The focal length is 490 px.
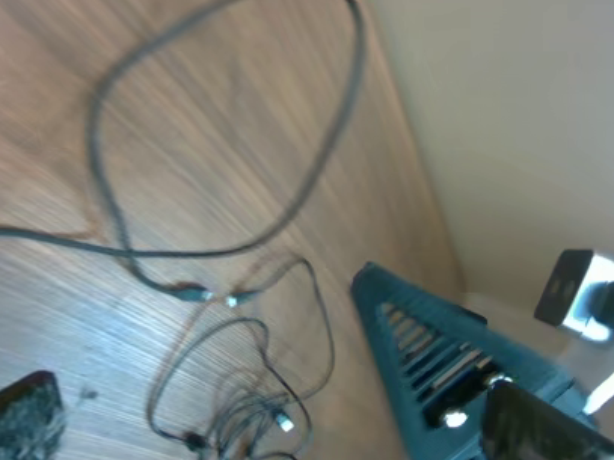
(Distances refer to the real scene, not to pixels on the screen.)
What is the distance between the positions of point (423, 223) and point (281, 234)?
0.364 m

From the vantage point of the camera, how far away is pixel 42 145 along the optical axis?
261 millimetres

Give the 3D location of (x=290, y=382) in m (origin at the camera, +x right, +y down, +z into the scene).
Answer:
(-0.019, 0.166, 0.535)

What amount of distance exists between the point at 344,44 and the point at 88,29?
0.925ft

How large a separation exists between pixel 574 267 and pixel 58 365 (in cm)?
29.8

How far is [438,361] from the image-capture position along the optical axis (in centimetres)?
19.1

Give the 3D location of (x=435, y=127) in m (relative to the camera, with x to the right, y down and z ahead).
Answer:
(0.167, -0.135, 0.653)

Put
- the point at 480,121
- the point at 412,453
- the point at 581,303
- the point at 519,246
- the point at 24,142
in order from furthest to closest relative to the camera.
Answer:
the point at 519,246
the point at 480,121
the point at 24,142
the point at 581,303
the point at 412,453

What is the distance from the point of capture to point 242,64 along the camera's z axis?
1.235ft

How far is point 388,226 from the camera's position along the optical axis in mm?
663

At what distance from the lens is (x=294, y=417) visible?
0.561m

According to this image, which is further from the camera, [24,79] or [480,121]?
[480,121]

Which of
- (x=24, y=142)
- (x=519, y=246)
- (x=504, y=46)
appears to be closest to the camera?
(x=24, y=142)

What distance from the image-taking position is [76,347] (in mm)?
304

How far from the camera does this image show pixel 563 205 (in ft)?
2.230

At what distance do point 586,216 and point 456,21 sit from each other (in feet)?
1.139

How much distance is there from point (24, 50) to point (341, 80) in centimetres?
31.7

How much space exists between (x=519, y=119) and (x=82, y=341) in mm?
514

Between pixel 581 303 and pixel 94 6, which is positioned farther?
pixel 94 6

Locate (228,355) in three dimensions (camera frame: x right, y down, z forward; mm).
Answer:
(-71, 112, 436)

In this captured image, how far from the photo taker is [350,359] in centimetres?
65.4

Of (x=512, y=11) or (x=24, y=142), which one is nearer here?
(x=24, y=142)

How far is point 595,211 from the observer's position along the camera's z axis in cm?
66.2
